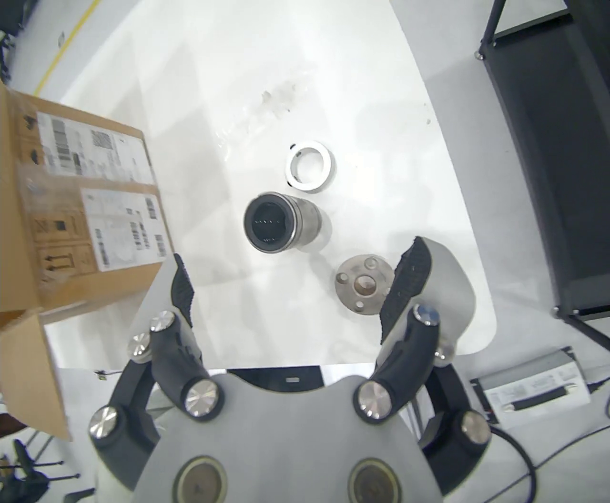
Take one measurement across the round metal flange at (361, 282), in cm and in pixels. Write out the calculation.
Physical size ≈ 5.7 cm
Endpoints: (350, 309), (374, 255)
Apparent size = √((374 − 350)² + (309 − 255)²) = 59 px
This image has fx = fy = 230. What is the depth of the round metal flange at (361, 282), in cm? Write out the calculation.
Distance from the camera = focal length × physical size ÷ apparent size = 230 × 5.7 ÷ 59 = 22.2 cm
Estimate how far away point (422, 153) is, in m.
0.196
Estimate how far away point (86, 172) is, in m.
0.259
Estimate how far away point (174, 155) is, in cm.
32.3
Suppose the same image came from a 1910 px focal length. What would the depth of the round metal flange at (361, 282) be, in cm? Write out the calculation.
Distance from the camera = focal length × physical size ÷ apparent size = 1910 × 5.7 ÷ 59 = 184.5 cm
